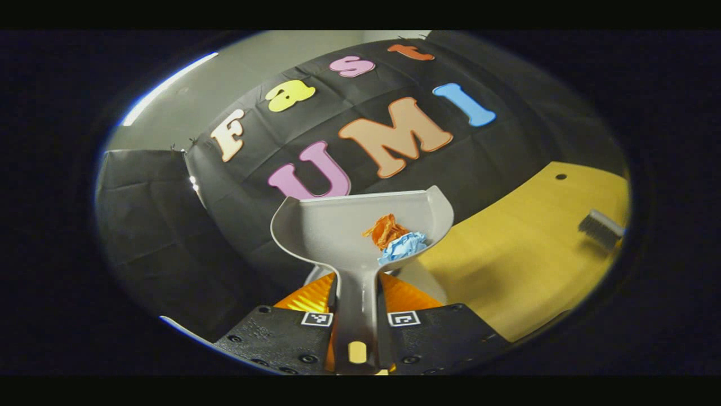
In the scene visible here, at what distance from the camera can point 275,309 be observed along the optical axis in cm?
6.8

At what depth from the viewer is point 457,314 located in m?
0.06

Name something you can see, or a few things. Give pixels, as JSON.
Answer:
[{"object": "dustpan", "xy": [349, 236]}]
